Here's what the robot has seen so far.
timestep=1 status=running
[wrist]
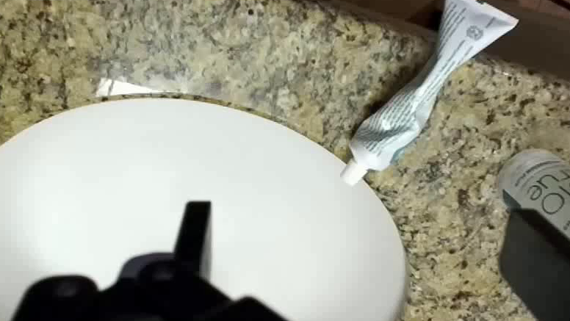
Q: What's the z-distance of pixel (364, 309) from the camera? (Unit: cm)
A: 52.4 cm
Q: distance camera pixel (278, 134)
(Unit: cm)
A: 44.7 cm
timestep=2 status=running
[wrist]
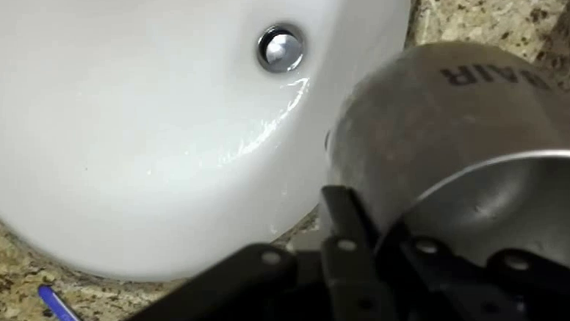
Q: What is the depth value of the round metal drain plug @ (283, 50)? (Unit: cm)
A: 55.8 cm
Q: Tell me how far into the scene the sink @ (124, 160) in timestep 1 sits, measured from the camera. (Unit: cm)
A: 44.7 cm
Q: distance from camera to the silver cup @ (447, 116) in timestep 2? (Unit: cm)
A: 14.8 cm
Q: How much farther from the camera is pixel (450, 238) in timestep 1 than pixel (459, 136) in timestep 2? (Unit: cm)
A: 35.9 cm
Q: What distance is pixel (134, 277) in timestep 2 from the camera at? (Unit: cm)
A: 47.9 cm
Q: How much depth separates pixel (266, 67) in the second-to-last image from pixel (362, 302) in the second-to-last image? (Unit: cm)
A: 9.5 cm
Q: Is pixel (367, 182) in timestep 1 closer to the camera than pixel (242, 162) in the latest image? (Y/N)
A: Y
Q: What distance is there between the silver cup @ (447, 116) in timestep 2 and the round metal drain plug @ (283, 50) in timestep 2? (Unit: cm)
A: 42.5 cm
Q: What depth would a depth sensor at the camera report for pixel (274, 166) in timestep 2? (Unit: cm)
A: 58.0 cm
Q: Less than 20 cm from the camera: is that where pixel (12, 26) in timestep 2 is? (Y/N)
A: N
